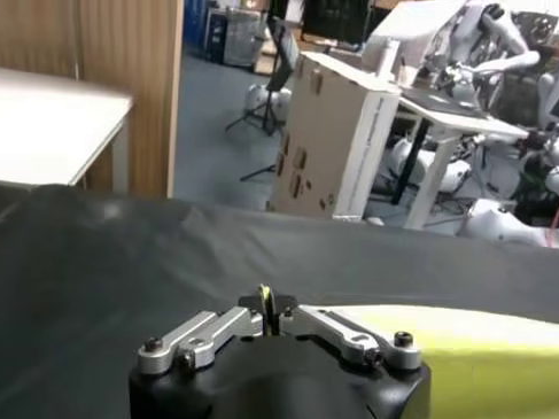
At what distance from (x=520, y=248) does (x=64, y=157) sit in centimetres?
73.7

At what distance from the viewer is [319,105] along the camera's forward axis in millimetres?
1415

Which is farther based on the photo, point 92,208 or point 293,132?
point 293,132

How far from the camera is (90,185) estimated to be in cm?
108.0

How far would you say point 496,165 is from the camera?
3.846 m

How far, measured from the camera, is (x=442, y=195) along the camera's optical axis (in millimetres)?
2917

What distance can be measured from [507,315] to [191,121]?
10.286ft

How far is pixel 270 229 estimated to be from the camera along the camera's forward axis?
0.502m

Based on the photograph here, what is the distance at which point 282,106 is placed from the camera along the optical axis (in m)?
3.742

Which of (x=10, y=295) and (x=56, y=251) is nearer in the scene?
(x=10, y=295)

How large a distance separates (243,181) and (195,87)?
2352 millimetres

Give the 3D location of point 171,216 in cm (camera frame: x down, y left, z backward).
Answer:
(0.9, 14.0, -48.0)

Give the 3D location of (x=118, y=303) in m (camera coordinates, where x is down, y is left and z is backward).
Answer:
(0.087, 0.149, -0.338)

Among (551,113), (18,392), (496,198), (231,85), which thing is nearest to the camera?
(18,392)

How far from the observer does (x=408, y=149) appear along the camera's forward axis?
3.010 m

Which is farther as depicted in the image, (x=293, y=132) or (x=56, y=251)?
(x=293, y=132)

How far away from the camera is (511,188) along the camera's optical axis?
11.039 ft

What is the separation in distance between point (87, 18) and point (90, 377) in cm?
111.5

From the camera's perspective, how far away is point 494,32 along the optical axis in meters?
2.526

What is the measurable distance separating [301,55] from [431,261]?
131.7 cm

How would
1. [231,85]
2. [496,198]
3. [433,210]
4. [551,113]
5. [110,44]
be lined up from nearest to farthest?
[110,44]
[551,113]
[433,210]
[496,198]
[231,85]

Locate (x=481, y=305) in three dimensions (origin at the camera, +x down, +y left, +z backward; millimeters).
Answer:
(113, -236, -458)

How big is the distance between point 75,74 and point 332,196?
92.9cm
